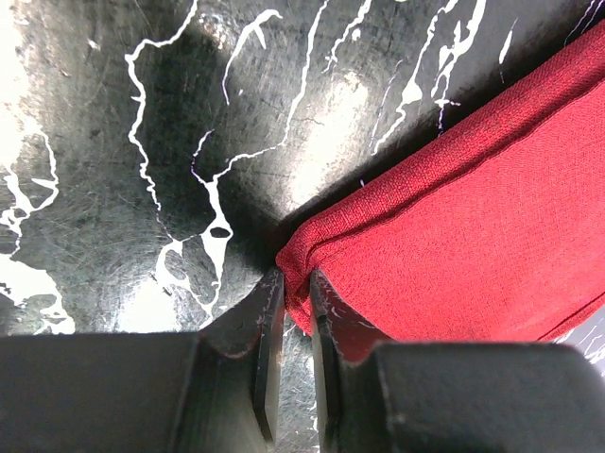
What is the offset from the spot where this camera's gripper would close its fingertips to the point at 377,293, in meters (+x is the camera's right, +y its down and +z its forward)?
(0.036, 0.010, 0.023)

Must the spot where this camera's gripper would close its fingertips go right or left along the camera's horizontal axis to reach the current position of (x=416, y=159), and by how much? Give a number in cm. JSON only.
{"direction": "right", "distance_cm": 4.4}

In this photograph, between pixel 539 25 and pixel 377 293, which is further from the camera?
pixel 377 293

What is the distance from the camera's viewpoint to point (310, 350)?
19.2 centimetres

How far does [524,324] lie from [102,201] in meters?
0.273

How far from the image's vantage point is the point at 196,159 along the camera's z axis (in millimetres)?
112

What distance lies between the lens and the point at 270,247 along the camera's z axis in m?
0.143

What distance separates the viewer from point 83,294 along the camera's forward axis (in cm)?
12.3

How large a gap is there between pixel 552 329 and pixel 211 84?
31.1 centimetres

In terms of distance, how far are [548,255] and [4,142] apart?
248 millimetres

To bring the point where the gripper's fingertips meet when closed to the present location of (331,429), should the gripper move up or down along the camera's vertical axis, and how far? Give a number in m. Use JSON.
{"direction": "down", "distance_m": 0.018}

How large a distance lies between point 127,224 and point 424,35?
112 millimetres

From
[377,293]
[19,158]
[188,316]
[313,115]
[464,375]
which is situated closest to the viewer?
[464,375]

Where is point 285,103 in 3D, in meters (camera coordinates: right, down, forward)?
(-0.006, -0.039, 0.112)

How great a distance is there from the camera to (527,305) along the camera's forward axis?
0.241 m

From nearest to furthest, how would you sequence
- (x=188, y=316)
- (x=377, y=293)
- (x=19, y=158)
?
(x=19, y=158) → (x=188, y=316) → (x=377, y=293)

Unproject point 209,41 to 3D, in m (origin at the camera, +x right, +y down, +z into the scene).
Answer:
(-0.025, -0.049, 0.095)

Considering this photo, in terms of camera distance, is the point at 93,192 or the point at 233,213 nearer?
the point at 93,192

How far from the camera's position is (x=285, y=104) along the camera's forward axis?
11.2 centimetres

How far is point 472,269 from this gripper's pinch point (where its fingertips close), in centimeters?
9.7

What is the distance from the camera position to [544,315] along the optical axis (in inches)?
10.40

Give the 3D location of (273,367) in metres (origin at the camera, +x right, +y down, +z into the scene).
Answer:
(-0.008, 0.037, 0.100)

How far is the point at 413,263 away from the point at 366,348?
4.04 inches

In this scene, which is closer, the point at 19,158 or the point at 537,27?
the point at 19,158

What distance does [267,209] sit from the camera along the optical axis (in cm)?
13.2

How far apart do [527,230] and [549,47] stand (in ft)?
0.282

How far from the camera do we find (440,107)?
0.135 metres
